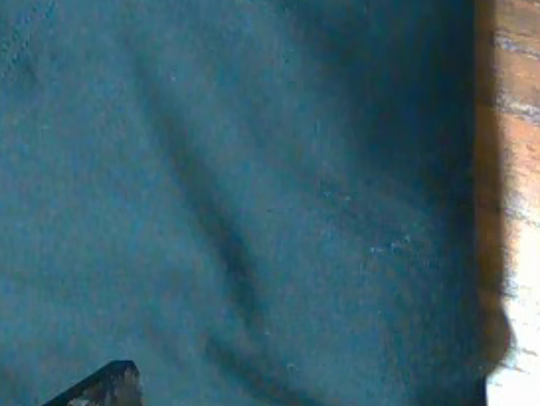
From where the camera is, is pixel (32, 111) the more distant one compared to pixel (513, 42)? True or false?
True
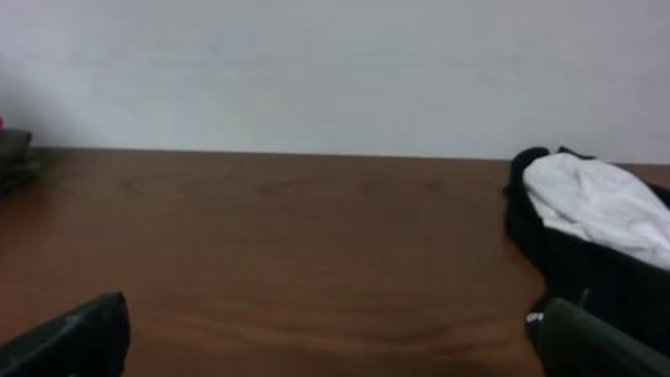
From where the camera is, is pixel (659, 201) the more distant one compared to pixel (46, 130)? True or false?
False
